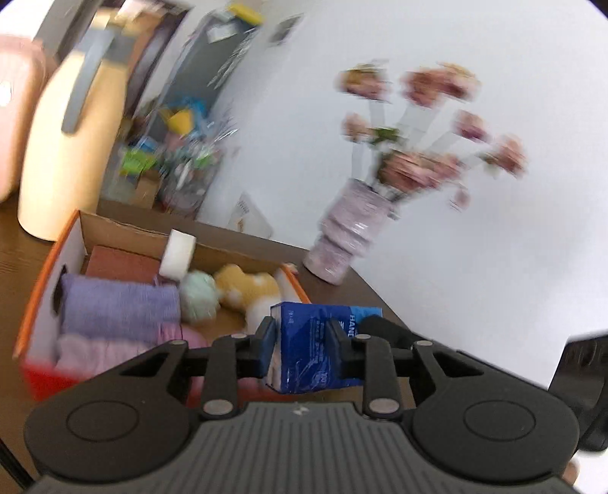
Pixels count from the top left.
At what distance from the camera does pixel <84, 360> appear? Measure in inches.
around 5.9 inches
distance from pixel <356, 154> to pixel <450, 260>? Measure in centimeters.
around 54.1 centimeters
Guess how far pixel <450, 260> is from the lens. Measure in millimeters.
around 658 millimeters
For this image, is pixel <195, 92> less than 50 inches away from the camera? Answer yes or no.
no
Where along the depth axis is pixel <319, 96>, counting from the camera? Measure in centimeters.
around 121.4 centimeters
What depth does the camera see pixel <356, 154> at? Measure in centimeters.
around 99.1 centimeters
